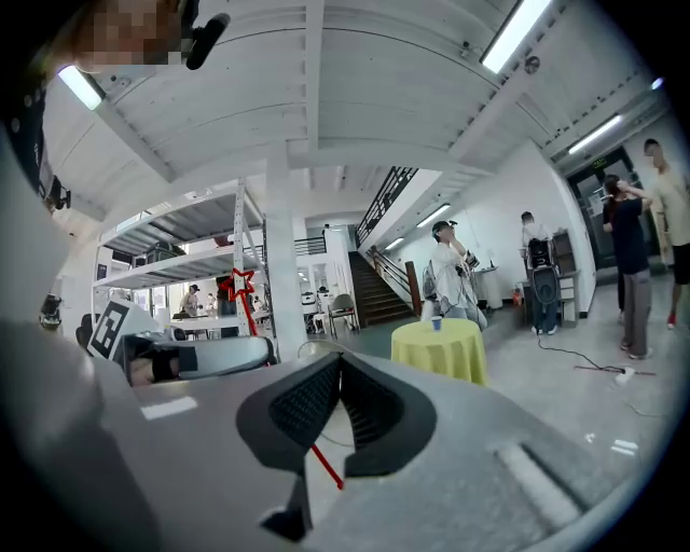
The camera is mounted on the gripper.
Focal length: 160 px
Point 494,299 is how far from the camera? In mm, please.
2188 millimeters
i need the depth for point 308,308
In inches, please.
222.9 inches
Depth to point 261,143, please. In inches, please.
55.5 inches
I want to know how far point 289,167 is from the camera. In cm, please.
162.0 centimeters
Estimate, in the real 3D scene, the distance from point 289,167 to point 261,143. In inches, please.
16.8 inches
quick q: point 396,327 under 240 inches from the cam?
Yes
